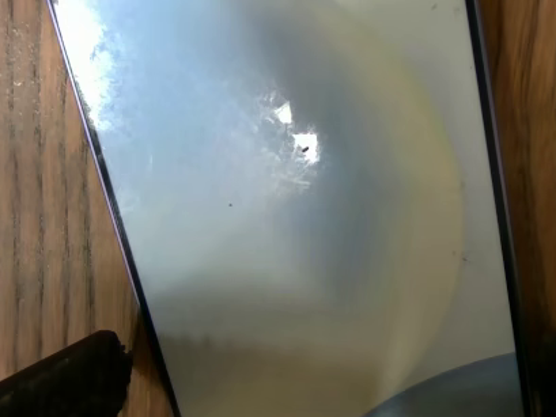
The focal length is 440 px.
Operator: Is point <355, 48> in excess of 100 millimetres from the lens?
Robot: No.
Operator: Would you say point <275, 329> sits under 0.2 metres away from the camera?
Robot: Yes.
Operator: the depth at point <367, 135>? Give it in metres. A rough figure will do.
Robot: 0.09 metres.
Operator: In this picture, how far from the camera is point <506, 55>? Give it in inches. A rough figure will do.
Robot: 3 inches.
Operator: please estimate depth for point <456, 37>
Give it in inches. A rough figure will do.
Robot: 3 inches.
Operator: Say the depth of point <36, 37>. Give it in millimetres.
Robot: 101 millimetres.
